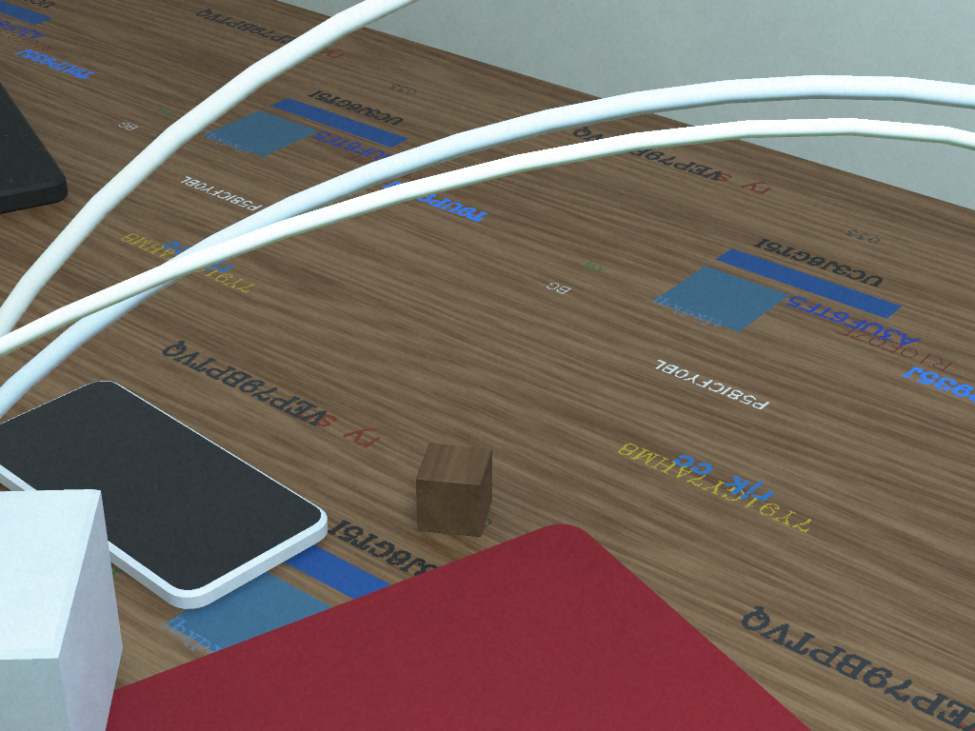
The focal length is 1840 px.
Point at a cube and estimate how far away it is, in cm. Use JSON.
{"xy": [454, 489], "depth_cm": 65.6}
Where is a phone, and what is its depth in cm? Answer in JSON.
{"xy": [160, 492], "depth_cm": 67.6}
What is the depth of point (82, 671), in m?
0.54
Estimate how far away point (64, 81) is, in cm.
103.7
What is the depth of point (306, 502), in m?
0.67
